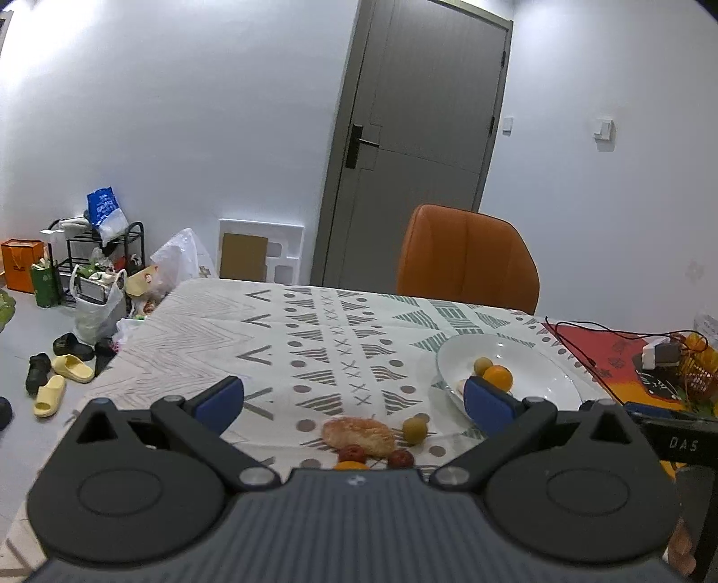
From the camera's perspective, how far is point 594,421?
6.8 centimetres

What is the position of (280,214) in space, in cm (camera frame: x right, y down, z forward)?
(-39.6, -45.1, 169.2)

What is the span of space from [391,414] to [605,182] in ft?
3.84

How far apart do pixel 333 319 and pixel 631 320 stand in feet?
3.17

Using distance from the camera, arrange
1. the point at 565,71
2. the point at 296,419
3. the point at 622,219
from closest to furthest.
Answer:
1. the point at 296,419
2. the point at 622,219
3. the point at 565,71

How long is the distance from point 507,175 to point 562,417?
1775mm

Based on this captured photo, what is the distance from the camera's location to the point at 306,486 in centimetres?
5.5

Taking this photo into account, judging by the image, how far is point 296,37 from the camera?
4.224 feet

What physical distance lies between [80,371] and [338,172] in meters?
1.60

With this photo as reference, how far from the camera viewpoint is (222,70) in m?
1.30

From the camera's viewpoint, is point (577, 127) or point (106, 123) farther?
point (106, 123)

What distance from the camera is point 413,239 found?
2.593 ft

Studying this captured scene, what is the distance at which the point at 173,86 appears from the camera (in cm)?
128.5

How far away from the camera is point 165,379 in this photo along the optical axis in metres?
0.31

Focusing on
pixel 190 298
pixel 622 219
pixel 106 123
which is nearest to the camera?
pixel 190 298

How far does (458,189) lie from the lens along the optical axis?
1756 millimetres

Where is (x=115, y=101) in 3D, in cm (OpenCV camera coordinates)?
(-132.4, -109.5, 122.8)

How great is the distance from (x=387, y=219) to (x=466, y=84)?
3.008 ft

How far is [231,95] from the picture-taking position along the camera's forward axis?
1378 mm

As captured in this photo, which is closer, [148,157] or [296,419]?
[296,419]

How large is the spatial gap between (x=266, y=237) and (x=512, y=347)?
1492mm

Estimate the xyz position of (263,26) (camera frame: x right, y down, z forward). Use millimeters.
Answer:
(-468, -1396, 1227)

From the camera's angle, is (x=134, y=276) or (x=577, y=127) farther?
(x=134, y=276)
